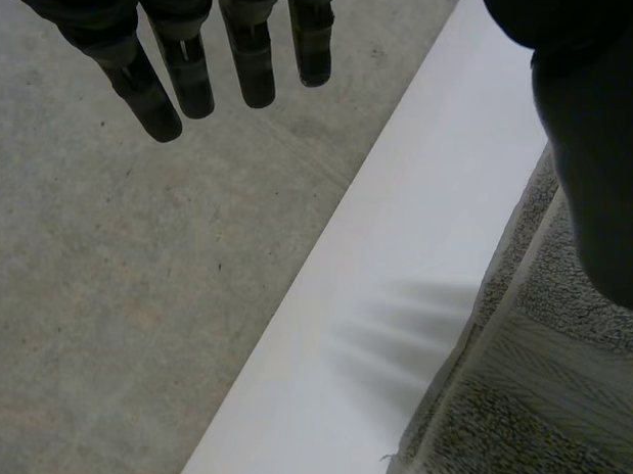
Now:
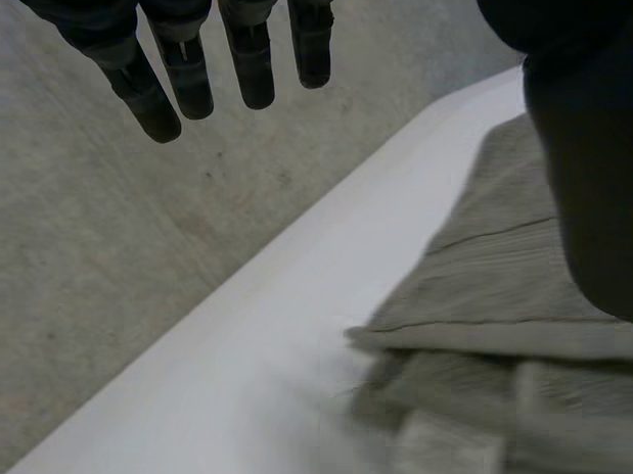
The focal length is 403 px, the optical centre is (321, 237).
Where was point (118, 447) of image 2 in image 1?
[339, 329]
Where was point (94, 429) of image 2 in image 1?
[298, 330]
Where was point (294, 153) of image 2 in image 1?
[379, 24]
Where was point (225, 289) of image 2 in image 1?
[361, 180]
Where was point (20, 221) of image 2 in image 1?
[157, 165]
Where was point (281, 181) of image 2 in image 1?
[376, 58]
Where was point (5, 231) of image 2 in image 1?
[148, 178]
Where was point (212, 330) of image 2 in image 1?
[375, 211]
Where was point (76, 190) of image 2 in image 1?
[192, 122]
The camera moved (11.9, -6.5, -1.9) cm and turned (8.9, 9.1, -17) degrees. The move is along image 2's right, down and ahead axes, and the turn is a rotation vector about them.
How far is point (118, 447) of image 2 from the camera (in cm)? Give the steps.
Same point in image 1: (339, 329)
Lens distortion: small
Corrected for the turn = (339, 329) rotated by (-8.9, -9.1, 17) degrees = (236, 390)
Disparity in x = 236 - 118 = 118 px
Pixels from centre = 236 - 321 = -85 px
Depth = (focal length × move right - pixels from centre × move ahead) / disparity = (403 × 11.9 - (-85) × (-1.9)) / 118 = (4795.7 - 161.5) / 118 = 4634.2 / 118 = 39.3 cm
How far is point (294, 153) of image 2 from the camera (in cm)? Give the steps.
Same point in image 1: (379, 24)
Lens distortion: small
Corrected for the turn = (379, 24) rotated by (-8.9, -9.1, 17) degrees = (360, 116)
Disparity in x = 360 - 294 = 66 px
Pixels from centre = 360 - 321 = 39 px
Depth = (focal length × move right - pixels from centre × move ahead) / disparity = (403 × 11.9 - 39 × (-1.9)) / 66 = (4795.7 - (-74.1)) / 66 = 4869.8 / 66 = 73.8 cm
